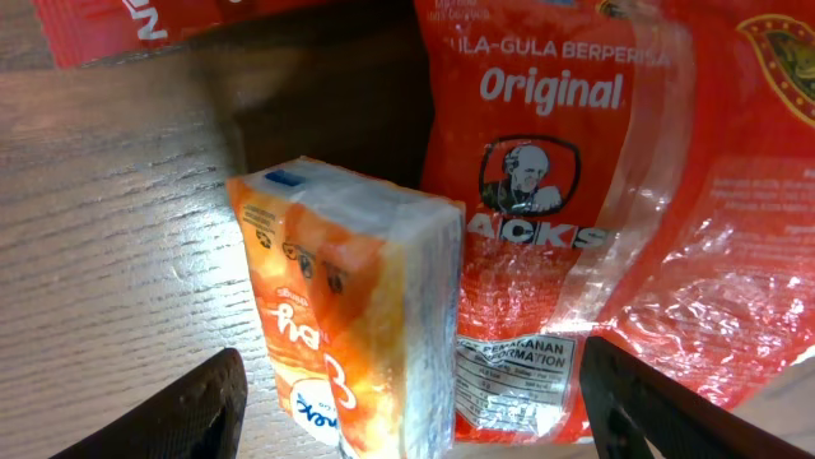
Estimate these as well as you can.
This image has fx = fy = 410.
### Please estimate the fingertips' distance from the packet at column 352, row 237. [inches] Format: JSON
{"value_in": 1.8}

